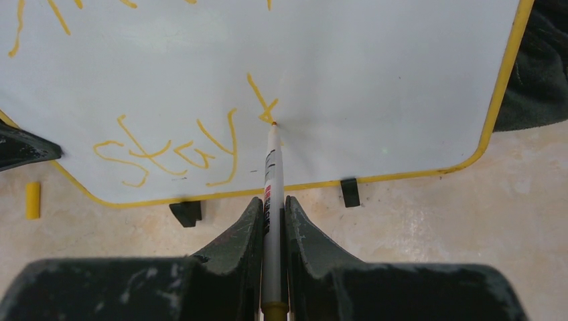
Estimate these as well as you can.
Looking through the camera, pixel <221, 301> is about 1.6 in away.
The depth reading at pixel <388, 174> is 9.7 in.
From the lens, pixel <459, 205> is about 9.9 in away.
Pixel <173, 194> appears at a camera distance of 10.6 in.
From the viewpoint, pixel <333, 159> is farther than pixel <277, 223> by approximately 4.7 in.
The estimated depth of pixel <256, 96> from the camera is 7.8 in.
